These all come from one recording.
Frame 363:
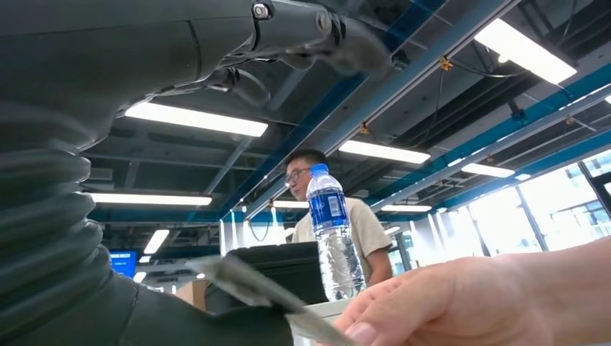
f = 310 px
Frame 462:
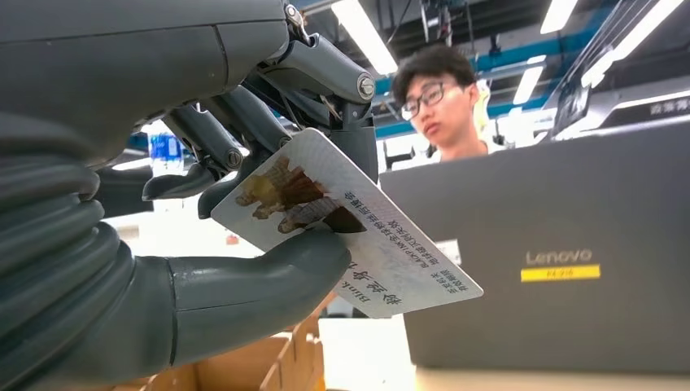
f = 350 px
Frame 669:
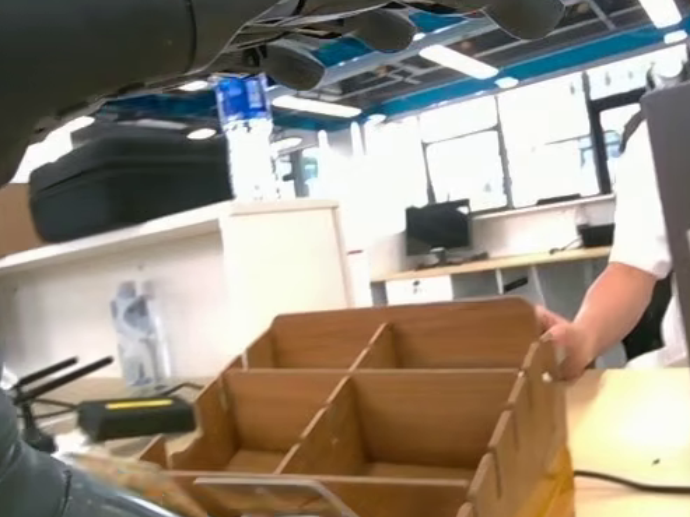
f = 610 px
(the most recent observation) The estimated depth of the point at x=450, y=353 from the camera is 14 inches.
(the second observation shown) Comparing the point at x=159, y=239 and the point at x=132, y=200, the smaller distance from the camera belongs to the point at x=159, y=239.
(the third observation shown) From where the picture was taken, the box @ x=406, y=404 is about 13 inches away.
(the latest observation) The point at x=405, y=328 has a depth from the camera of 15 inches.
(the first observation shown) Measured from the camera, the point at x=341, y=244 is 19 inches away.
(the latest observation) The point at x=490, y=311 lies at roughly 13 inches from the camera.
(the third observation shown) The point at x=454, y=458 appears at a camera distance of 13 inches.
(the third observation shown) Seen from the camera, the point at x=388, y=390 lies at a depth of 13 inches.
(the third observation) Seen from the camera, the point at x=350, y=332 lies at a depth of 16 inches.
